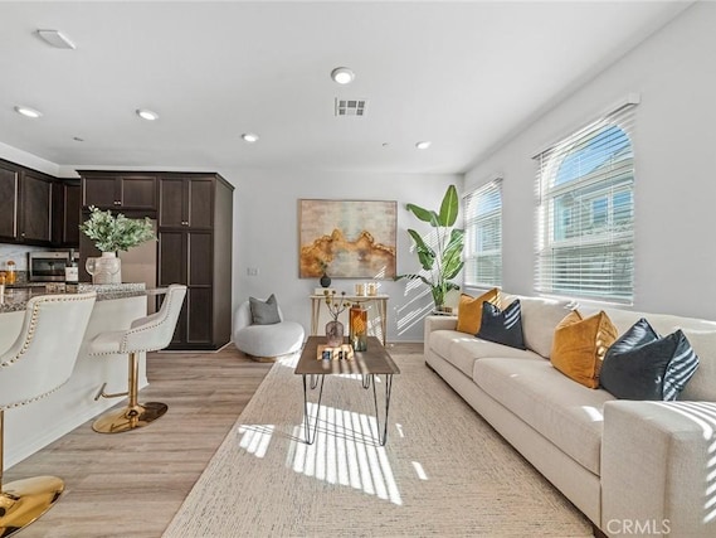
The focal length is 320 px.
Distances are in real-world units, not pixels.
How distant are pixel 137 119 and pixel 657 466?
178 inches

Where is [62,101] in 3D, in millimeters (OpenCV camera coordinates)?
(-2751, -1552, 2864)

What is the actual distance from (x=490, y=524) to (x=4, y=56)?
4.22 meters

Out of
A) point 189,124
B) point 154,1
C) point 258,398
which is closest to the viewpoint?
point 154,1

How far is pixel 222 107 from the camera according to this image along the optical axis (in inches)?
121

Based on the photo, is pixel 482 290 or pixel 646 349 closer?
pixel 646 349

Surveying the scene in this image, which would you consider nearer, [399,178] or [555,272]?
[555,272]

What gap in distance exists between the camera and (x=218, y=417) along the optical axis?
2.46 metres

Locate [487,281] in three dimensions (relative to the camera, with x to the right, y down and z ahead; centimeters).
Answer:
(181, 18, 468)

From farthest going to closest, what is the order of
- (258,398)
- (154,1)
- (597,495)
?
(258,398), (154,1), (597,495)

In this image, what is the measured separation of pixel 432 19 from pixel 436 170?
10.6 ft

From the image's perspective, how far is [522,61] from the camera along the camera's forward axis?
8.06ft

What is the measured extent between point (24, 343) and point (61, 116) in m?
3.15

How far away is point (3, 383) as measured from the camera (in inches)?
47.5

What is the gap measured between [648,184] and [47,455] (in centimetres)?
423

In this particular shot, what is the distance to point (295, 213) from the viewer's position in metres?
5.06

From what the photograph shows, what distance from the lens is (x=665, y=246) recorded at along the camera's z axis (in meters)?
2.17

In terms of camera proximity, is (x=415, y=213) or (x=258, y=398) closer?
(x=258, y=398)

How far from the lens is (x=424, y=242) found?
5222mm

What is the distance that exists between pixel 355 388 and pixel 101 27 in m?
3.35

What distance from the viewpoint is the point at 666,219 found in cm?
216

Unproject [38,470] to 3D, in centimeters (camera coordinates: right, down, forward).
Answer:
(-183, 115, 176)

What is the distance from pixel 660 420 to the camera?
1.19 m
